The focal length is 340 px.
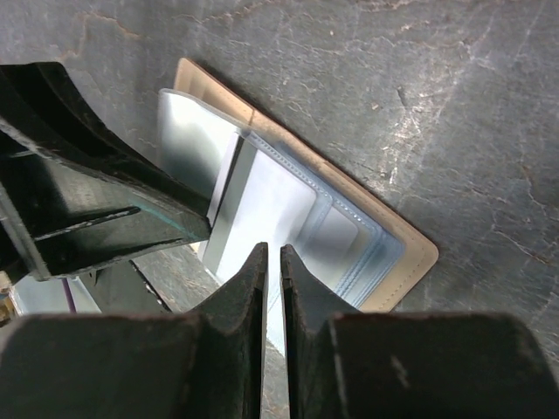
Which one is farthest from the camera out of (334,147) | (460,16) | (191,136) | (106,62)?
(106,62)

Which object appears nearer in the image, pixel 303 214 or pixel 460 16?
pixel 460 16

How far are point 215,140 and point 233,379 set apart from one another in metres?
0.139

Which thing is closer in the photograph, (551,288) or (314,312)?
(314,312)

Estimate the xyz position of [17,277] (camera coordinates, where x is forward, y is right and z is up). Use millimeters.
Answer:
(162, -124, -32)

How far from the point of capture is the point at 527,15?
0.308ft

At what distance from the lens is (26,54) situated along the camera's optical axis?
1.171 feet

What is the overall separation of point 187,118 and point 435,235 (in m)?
0.136

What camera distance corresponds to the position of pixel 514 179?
0.105 meters

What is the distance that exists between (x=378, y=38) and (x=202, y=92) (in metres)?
0.100

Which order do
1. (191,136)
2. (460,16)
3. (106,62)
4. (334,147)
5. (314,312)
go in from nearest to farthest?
(314,312) → (460,16) → (334,147) → (191,136) → (106,62)

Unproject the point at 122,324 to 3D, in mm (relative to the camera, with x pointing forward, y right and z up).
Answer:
(34, -15, -11)

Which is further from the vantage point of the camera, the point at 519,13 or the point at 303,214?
the point at 303,214

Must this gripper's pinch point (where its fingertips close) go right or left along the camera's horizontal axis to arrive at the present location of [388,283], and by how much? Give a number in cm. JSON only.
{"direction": "right", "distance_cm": 4.6}

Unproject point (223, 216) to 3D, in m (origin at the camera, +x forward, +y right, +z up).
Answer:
(0.183, -0.029, -0.003)

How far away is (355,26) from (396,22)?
1.5 cm

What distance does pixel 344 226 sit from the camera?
0.453ft

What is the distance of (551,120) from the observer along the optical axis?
0.096m

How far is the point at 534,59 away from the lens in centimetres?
9.5

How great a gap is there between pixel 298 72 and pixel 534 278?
0.115m

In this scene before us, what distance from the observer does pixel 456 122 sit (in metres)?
0.112

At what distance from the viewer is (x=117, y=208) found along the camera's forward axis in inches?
6.59

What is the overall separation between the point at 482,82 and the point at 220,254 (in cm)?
14.5

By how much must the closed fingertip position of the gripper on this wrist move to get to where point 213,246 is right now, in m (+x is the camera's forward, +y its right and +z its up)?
(0.045, -0.035, -0.003)

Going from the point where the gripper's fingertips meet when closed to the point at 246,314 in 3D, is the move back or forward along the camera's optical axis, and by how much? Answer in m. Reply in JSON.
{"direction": "back", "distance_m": 0.073}

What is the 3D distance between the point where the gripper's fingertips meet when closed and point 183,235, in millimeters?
52

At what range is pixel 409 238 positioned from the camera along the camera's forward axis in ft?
0.425
